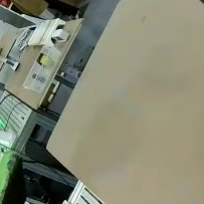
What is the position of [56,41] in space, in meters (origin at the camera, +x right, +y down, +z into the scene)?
(-0.252, -0.331, 1.981)

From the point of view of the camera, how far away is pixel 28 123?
1949 millimetres

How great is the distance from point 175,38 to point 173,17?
0.270 ft

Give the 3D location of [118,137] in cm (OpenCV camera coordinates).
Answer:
(3.9, 8.7, 88.7)

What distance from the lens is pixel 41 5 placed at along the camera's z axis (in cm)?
374.5

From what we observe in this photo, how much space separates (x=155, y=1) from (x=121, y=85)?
27.5 cm

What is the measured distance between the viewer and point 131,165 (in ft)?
2.593

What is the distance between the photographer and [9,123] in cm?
216.8

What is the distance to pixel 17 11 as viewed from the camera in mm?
3870

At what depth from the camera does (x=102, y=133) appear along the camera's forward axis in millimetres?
961

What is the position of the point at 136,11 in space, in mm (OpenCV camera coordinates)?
(109, -286, 1125)

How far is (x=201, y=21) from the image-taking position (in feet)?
2.612

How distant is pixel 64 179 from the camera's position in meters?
2.277

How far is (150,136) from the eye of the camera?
777mm

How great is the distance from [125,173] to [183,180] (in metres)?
0.187
